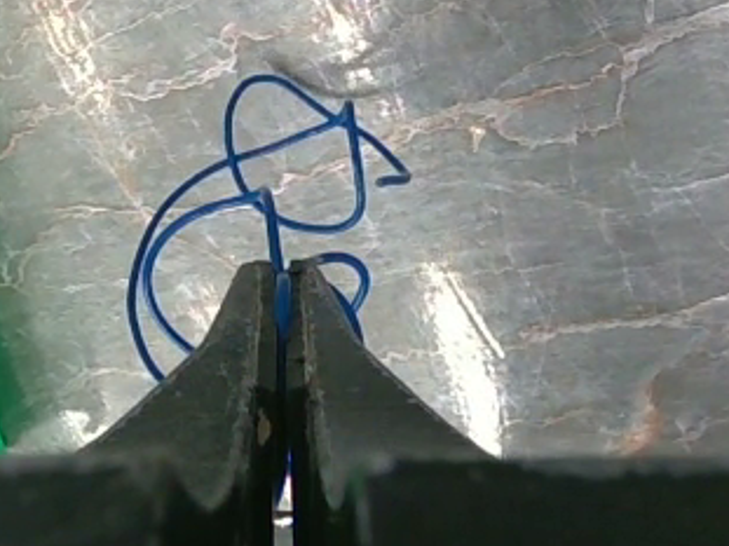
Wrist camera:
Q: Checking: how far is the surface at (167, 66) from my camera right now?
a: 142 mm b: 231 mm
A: b
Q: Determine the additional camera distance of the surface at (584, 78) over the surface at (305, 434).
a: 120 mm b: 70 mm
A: a
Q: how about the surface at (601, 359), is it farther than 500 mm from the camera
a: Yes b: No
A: b
